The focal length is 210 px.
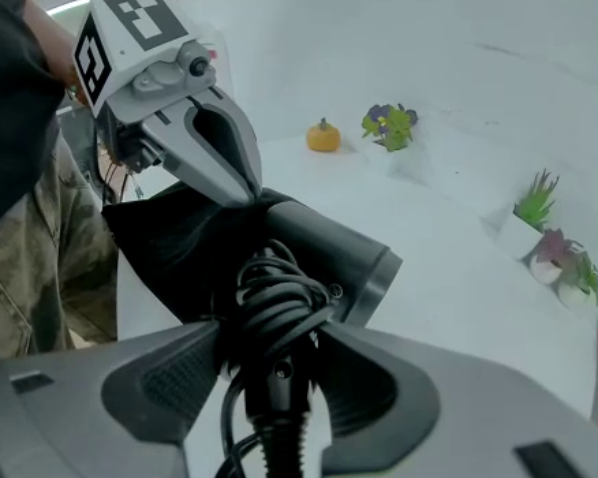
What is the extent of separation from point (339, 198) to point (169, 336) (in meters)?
0.359

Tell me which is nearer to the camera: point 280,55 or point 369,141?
point 369,141

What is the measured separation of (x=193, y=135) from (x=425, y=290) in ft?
1.000

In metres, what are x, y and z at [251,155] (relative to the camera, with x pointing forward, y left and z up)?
(0.172, 0.041, 0.076)

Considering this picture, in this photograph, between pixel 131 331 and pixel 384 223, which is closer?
pixel 131 331

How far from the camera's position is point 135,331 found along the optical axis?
173 millimetres

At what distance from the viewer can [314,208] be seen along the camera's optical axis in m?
0.362

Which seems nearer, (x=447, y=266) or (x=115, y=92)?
(x=115, y=92)

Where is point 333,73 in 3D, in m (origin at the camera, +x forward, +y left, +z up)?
(0.504, -0.120, 0.486)

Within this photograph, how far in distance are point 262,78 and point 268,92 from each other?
0.272ft

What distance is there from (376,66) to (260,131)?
0.753 meters

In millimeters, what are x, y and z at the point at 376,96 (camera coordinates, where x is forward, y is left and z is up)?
(446, -207, 354)

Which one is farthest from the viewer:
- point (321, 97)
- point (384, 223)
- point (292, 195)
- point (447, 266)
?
point (321, 97)

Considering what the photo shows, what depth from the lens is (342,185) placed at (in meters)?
0.429

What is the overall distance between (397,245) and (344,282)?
200 mm

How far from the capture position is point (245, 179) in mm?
166

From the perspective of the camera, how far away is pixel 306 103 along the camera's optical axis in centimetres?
65.2

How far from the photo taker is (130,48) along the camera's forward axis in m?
0.073

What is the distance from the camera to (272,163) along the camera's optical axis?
499 millimetres

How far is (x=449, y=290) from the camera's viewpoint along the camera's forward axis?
0.812ft

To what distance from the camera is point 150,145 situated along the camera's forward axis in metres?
0.116

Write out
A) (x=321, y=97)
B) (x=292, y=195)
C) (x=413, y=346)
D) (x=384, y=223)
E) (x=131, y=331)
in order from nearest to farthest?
1. (x=413, y=346)
2. (x=131, y=331)
3. (x=384, y=223)
4. (x=292, y=195)
5. (x=321, y=97)

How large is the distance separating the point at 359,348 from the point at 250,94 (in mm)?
1228
